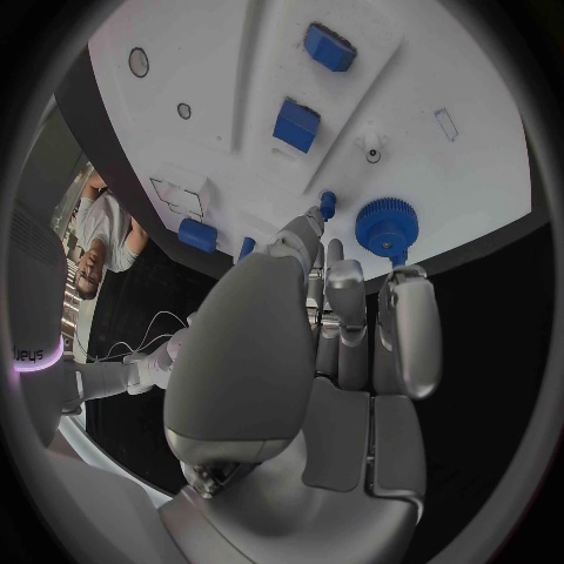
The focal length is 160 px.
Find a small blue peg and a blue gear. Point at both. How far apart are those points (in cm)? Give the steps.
Small blue peg: pixel (328, 203), depth ≈ 11.7 cm
Blue gear: pixel (381, 227), depth ≈ 10.9 cm
Gap in the image plane ≈ 4.5 cm
Depth gap = 11.7 - 10.9 = 0.8 cm
Total distance = √(gap in the image plane² + depth gap²) = √(4.5² + 0.8²) = 4.6 cm
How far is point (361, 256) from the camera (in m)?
0.173
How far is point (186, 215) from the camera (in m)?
0.206
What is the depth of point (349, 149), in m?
0.084
